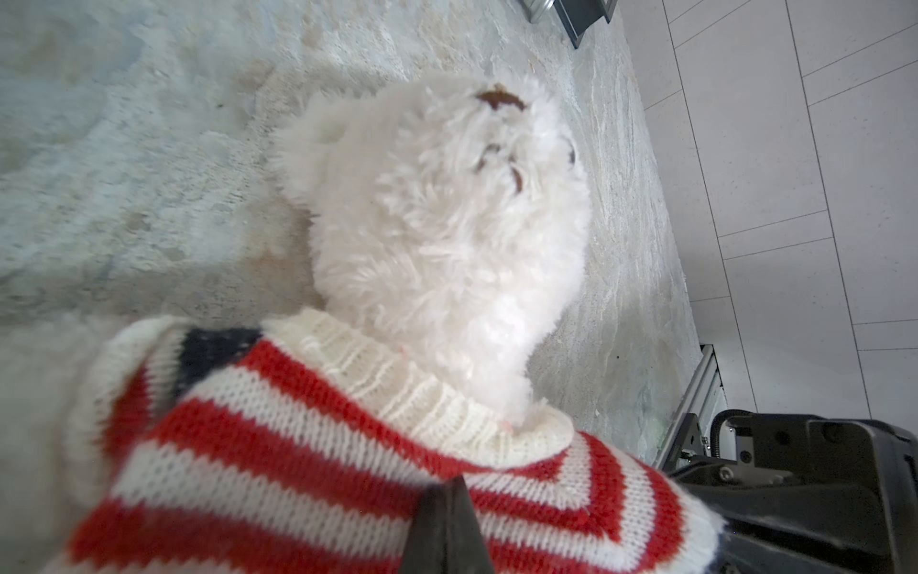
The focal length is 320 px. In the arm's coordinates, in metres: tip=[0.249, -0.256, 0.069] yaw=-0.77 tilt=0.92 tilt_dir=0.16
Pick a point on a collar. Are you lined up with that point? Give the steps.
Collar: at (422, 397)
Spot straight below the gripper: (349, 456)
Gap right in the picture ≈ -0.014 m, ignoring height (the point only appears right of the landing spot because of the viewpoint)
Gap up in the picture ≈ 0.026 m
Picture right, in the arm's axes = (cos(yaw), sin(yaw)) = (cos(-0.77), sin(-0.77)) = (0.718, -0.696)
Picture up, in the arm's axes = (-sin(yaw), cos(yaw)) = (0.696, 0.718)
Move = gap right * picture right + gap up * picture up = -0.014 * (0.718, -0.696) + 0.026 * (0.696, 0.718) = (0.008, 0.028) m
Goal = tip + move = (0.249, -0.256) + (0.008, 0.028) = (0.257, -0.228) m
Distance to move = sqrt(0.008^2 + 0.028^2) = 0.029 m
Lined up (within 0.02 m)? 0.029 >= 0.02, so no
